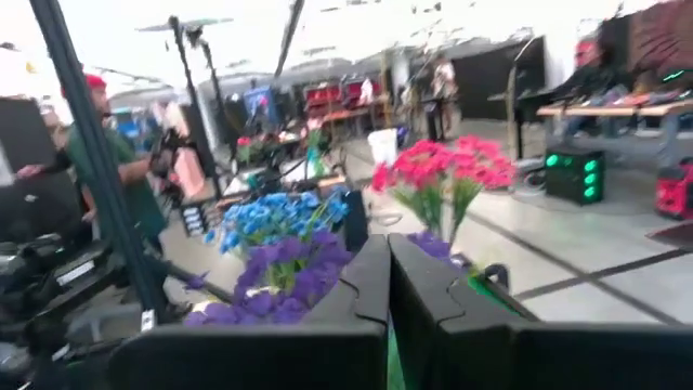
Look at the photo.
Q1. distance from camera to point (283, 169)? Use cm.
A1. 248.9

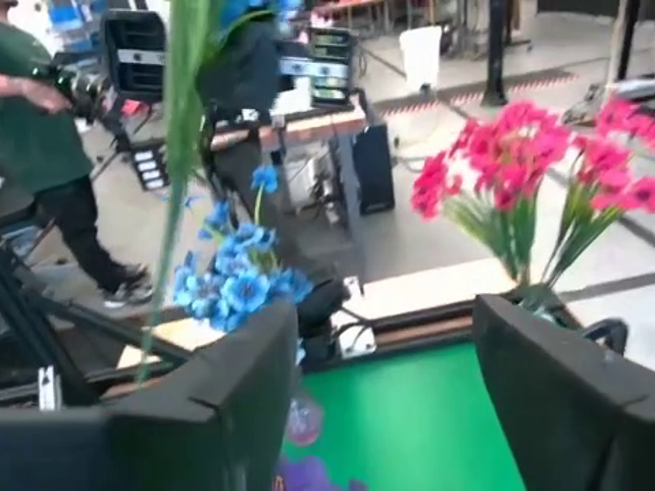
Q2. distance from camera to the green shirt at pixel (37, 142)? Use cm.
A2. 161.0

